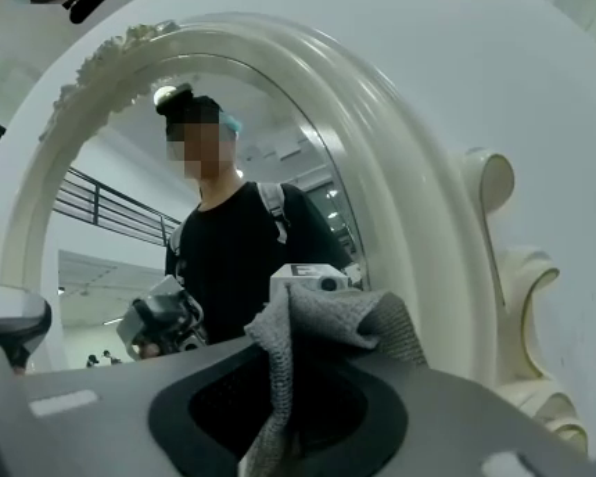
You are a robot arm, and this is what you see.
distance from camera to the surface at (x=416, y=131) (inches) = 4
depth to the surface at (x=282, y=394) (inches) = 3
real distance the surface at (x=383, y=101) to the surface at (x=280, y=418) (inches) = 7
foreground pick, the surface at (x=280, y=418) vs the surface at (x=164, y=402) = surface at (x=164, y=402)
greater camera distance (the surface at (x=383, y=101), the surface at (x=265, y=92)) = surface at (x=265, y=92)
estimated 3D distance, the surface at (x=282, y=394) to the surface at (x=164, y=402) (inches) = 2
